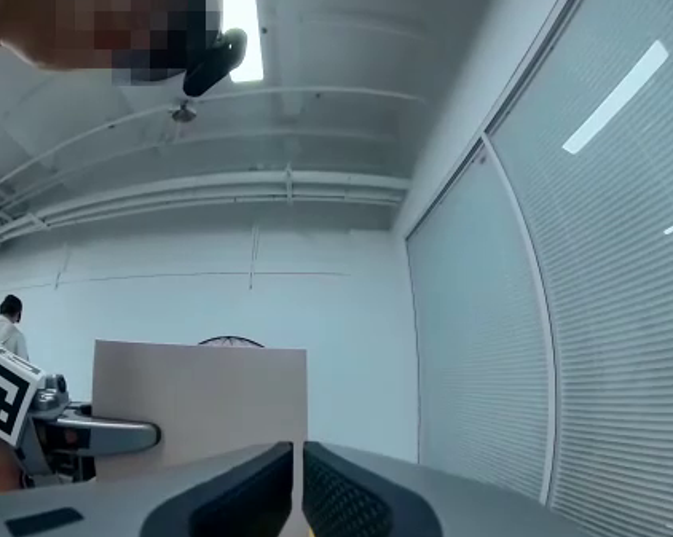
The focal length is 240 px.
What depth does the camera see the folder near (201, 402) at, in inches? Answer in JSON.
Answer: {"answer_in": 6.7}
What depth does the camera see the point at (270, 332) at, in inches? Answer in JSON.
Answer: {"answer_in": 78.0}
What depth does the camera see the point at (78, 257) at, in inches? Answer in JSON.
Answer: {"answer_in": 80.1}
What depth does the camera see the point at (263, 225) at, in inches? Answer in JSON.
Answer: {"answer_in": 97.6}
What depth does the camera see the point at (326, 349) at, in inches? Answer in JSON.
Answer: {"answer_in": 77.5}
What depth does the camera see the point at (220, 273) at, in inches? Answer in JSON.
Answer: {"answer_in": 85.5}
